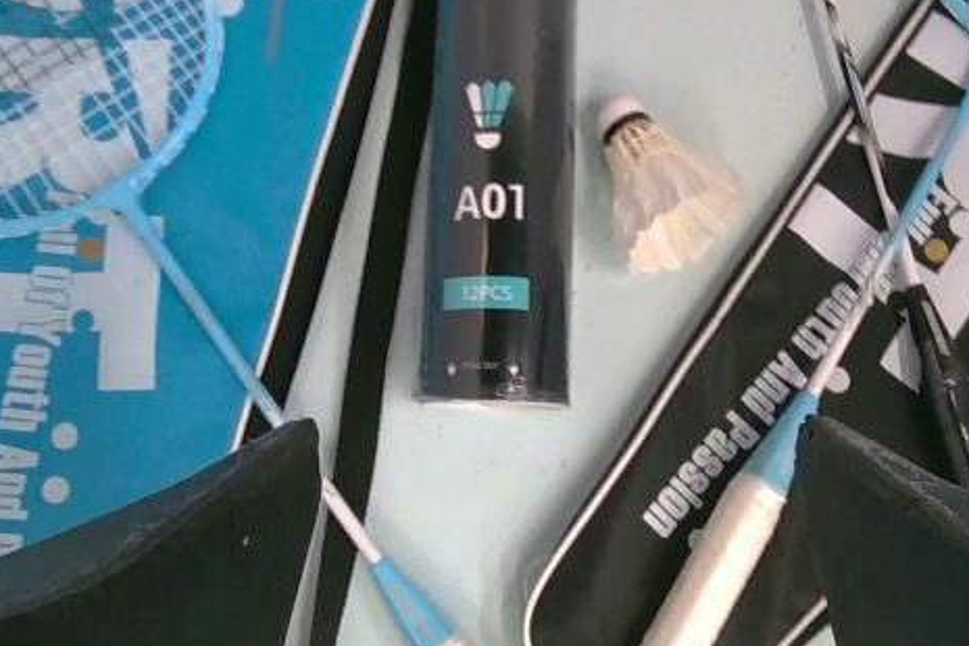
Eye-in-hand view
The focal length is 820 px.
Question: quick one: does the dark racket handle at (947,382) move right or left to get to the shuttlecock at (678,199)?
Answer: left

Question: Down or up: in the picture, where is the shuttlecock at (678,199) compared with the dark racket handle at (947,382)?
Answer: up

